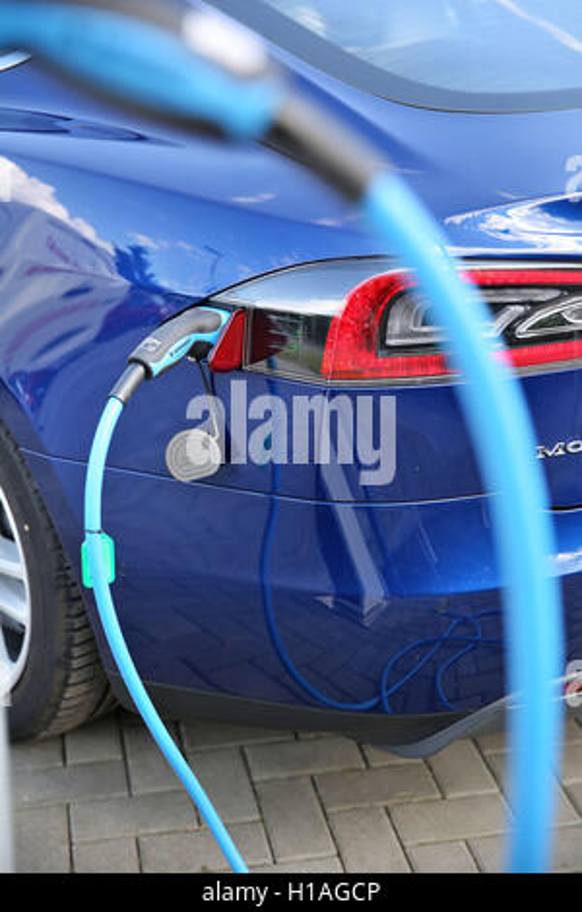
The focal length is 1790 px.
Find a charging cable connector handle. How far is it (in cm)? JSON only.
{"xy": [179, 340], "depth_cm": 243.1}
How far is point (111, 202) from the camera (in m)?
2.624
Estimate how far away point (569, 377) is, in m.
2.531
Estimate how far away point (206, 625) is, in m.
2.741
